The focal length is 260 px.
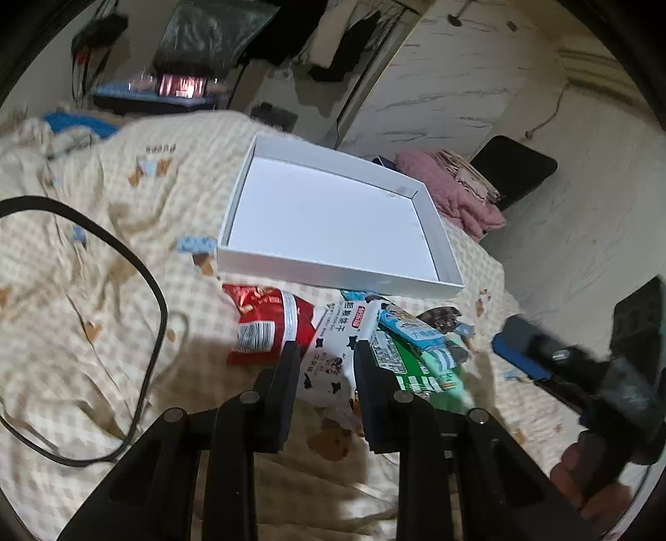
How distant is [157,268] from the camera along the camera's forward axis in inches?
8.29

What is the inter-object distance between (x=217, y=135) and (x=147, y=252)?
19.5 centimetres

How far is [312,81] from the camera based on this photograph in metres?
1.311

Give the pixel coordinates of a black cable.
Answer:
(164,313)

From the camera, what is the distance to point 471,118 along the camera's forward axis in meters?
0.998

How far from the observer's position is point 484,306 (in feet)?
1.272

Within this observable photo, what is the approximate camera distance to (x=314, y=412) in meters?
0.169

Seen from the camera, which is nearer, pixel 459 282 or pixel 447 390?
pixel 447 390

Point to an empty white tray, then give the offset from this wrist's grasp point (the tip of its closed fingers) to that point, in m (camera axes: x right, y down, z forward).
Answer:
[333,279], offset (0.007, -0.039, 0.108)

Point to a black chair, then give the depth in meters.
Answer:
(516, 170), 0.758 meters

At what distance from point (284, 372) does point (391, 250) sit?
0.820ft

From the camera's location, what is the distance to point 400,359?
6.58 inches

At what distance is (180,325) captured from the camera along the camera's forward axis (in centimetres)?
17.8

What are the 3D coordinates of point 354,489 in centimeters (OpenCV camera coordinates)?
(2.0, 14.4, 13.6)

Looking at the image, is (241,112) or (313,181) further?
(241,112)

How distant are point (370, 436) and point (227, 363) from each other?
0.129 m

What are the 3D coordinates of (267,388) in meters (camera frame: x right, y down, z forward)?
(-0.021, 0.037, 0.084)

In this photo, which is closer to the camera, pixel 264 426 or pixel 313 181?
pixel 264 426

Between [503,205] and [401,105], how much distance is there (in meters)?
0.715

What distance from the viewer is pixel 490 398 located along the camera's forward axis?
0.243m
